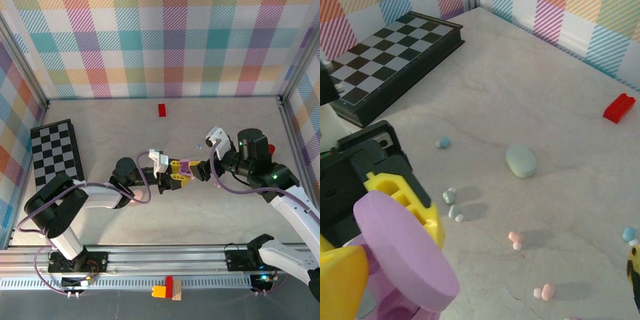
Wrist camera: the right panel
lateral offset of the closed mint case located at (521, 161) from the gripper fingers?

Right: 0.04 m.

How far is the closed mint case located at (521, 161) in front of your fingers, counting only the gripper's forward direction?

0.31 m.

